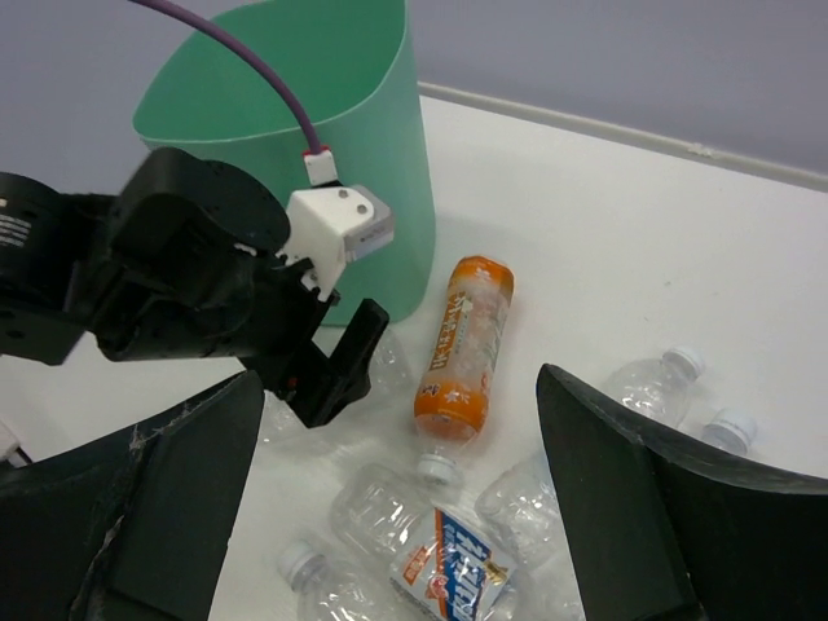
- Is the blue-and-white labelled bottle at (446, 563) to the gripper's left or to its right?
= right
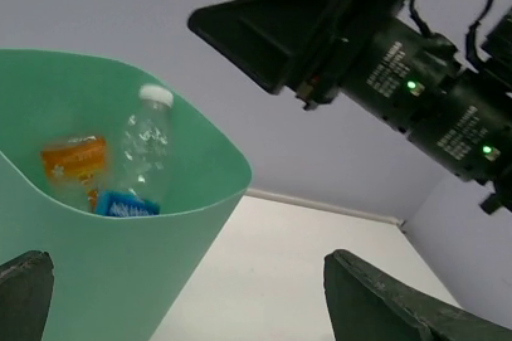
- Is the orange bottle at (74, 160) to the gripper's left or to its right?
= left
